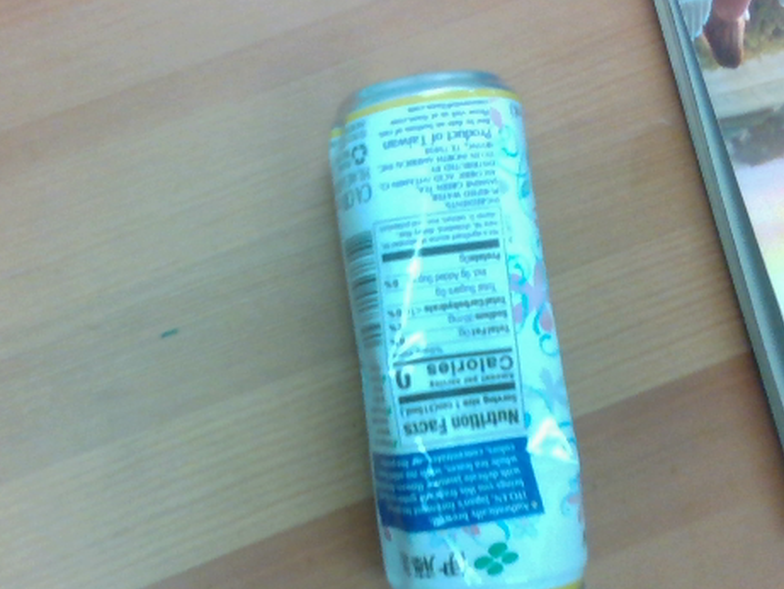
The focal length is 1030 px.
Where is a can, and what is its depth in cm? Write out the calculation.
Pixel: (475, 448)
Opposite edges: (360, 366), (556, 339)
Span in the image = sqrt((556 - 360)**2 + (366 - 339)**2) = 198 px
True span ~ 5.1 cm
Distance from the camera = focal length * true span / span in the image = 1030 * 5.1 / 198 = 26.5 cm
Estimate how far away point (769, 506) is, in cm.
31.5
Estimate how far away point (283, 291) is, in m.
0.310
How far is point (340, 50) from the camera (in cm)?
31.5
